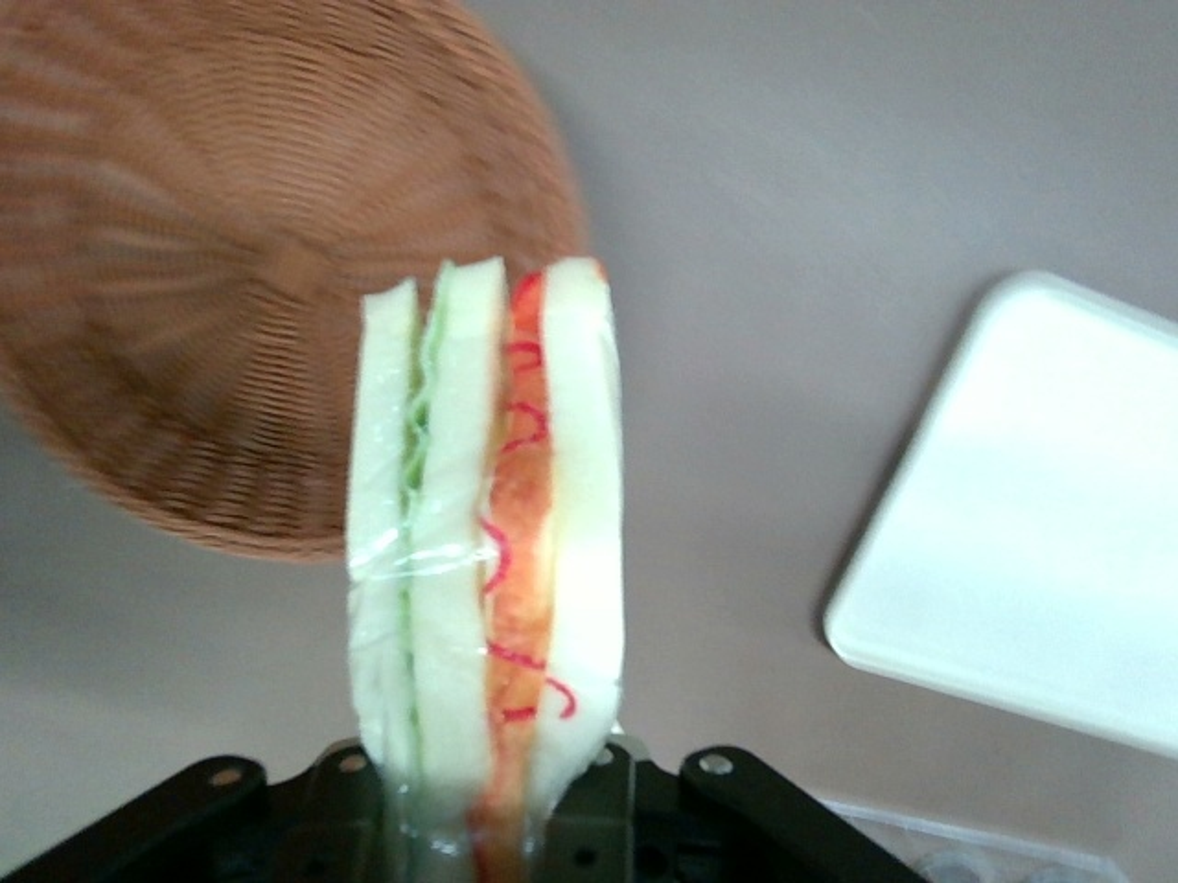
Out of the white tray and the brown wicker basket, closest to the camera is the brown wicker basket.
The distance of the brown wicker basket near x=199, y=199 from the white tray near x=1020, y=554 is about 53 centimetres.
